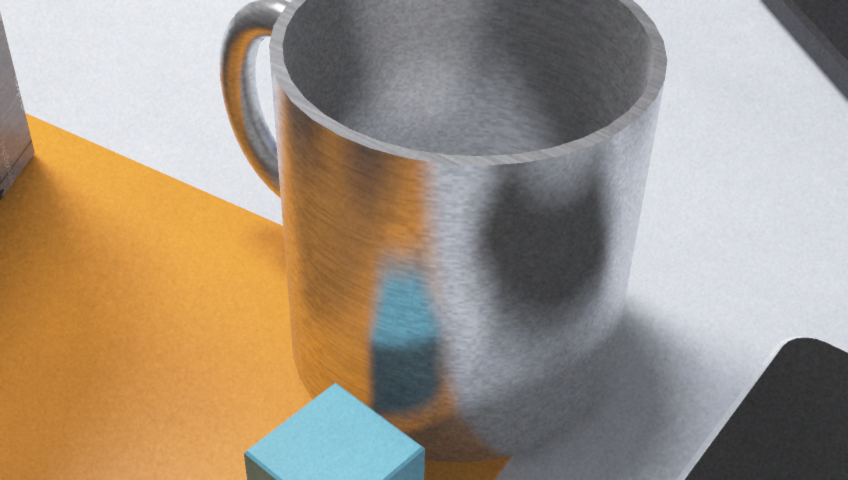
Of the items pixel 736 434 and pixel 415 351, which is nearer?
pixel 415 351

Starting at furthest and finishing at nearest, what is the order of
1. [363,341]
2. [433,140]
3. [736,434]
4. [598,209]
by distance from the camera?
[433,140]
[736,434]
[363,341]
[598,209]

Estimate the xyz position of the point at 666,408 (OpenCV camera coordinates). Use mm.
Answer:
(64, 45, 321)

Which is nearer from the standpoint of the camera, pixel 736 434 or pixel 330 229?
pixel 330 229

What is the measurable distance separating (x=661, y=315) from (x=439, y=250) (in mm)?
113

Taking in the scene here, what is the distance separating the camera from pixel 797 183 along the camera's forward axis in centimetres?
39.3

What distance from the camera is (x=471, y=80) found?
331 mm

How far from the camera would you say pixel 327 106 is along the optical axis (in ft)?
1.032

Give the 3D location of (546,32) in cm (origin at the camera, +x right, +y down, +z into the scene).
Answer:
(3.2, -5.4, 31.3)

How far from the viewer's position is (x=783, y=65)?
444 mm

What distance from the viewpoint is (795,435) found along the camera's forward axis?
11.98 inches

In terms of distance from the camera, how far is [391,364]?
28.4cm

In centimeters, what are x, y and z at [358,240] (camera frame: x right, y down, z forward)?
(-1.4, 0.0, 26.3)

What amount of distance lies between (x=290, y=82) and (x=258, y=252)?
0.108 metres

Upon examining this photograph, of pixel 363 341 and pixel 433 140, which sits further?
pixel 433 140

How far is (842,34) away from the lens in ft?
1.439

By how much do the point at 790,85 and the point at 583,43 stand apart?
0.157 metres

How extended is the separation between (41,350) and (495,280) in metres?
0.138

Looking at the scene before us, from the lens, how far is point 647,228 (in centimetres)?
37.5

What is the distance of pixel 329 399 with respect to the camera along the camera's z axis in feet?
0.921

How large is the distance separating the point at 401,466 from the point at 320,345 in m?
0.044

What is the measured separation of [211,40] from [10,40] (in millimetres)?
74

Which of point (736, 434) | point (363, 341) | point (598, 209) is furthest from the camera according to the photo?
point (736, 434)
